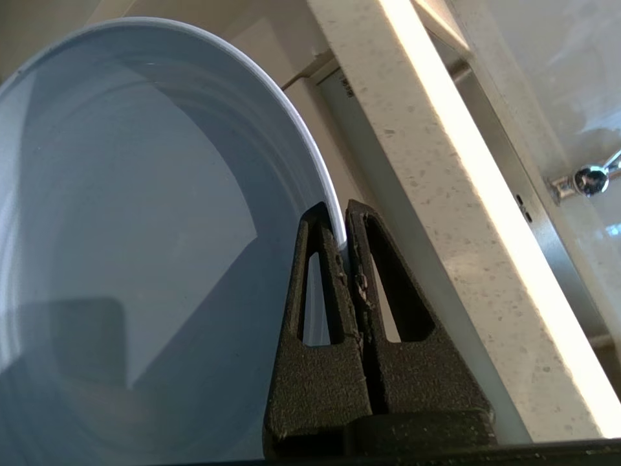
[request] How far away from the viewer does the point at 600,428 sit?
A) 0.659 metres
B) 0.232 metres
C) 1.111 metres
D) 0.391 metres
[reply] B
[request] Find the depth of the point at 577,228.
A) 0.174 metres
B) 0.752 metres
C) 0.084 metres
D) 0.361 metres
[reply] B
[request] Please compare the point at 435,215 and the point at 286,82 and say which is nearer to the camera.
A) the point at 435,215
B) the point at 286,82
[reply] A
